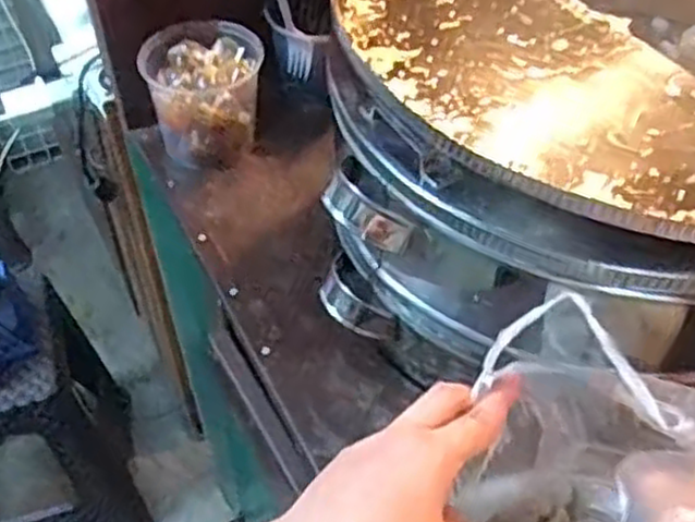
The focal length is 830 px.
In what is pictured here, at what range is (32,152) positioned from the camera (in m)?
2.230

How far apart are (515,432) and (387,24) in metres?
0.276

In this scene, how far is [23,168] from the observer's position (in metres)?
2.225

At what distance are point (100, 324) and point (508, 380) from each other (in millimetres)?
1561

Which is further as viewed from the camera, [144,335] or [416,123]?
[144,335]

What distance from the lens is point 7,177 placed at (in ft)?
7.243

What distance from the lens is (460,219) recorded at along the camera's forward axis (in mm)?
527

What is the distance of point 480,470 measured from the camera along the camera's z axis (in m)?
0.449

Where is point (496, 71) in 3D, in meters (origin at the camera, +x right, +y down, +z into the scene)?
(0.092, -0.119, 0.538)

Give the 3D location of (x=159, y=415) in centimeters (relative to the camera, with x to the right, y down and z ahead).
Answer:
(-40.2, 33.1, 174.2)

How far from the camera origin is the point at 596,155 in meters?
0.491

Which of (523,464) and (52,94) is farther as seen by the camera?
(52,94)

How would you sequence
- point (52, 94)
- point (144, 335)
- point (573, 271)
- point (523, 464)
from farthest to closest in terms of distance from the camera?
1. point (144, 335)
2. point (52, 94)
3. point (573, 271)
4. point (523, 464)

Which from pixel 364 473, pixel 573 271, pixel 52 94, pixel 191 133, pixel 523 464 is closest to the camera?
pixel 364 473

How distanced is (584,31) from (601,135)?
0.120 m

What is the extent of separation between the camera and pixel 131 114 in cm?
85.3

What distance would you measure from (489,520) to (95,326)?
1.549 m

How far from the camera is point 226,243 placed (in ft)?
2.461

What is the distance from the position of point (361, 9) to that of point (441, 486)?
0.329 meters

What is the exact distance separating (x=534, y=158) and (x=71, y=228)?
188.6 cm

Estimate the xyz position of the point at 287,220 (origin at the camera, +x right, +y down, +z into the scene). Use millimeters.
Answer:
(-58, -38, 788)

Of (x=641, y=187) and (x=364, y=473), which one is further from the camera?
(x=641, y=187)

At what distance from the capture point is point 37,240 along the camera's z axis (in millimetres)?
2170
